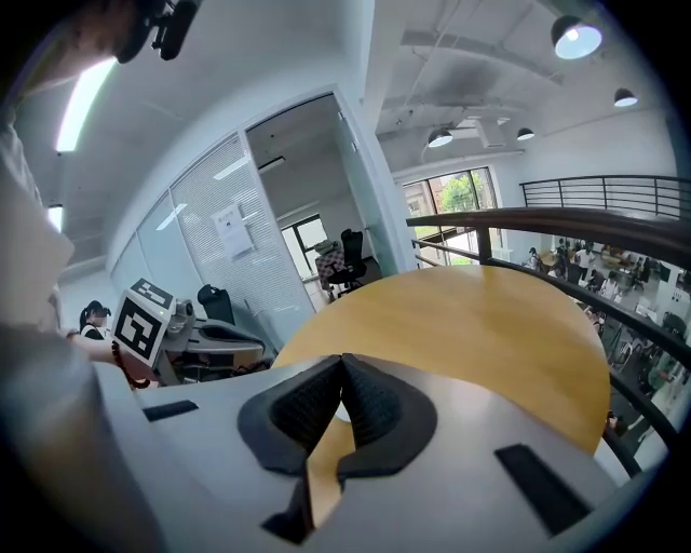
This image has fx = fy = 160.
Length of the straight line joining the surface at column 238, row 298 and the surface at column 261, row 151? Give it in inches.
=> 125.3
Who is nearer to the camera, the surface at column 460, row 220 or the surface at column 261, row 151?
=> surface at column 460, row 220
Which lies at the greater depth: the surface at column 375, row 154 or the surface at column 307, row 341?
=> surface at column 375, row 154
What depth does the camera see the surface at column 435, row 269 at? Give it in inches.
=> 31.7
